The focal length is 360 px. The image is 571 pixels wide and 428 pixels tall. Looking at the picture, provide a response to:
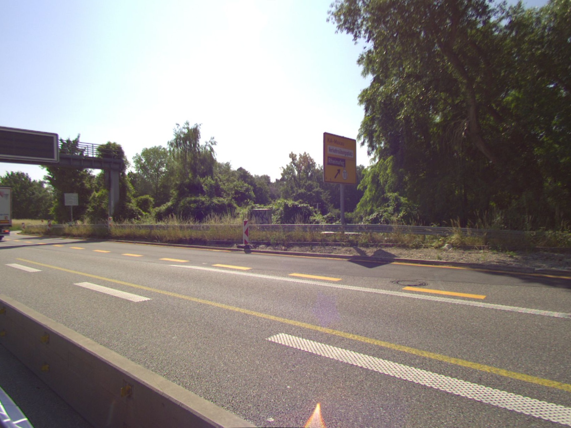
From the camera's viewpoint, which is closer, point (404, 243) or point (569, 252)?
point (569, 252)

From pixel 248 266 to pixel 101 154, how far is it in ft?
74.4

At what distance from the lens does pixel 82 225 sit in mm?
32666

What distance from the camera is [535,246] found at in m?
11.3

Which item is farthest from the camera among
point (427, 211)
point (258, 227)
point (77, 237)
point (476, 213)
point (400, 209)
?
point (77, 237)

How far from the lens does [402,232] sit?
44.7ft

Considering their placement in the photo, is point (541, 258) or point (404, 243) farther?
point (404, 243)

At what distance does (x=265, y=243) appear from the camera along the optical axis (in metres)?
15.7

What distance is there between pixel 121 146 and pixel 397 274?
1055 inches

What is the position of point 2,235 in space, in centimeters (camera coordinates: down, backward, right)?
(150, -2527, -2066)

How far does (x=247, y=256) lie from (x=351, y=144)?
630 centimetres

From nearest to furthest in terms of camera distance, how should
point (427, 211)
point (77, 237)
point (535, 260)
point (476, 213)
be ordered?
point (535, 260) < point (427, 211) < point (476, 213) < point (77, 237)

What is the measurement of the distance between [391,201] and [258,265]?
1346cm

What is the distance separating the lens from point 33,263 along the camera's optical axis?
12099mm

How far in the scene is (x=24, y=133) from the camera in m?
23.1

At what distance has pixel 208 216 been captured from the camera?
2620cm

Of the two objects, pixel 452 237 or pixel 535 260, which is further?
pixel 452 237

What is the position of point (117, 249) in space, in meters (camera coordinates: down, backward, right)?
(1.73, -17.29, -8.29)

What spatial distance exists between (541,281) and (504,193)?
11.6 m

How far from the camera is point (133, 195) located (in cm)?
2994

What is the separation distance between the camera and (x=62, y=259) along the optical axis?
13281 mm

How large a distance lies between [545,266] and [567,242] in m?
2.43

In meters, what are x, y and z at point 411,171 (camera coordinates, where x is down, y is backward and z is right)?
(-2.35, -20.70, 7.21)
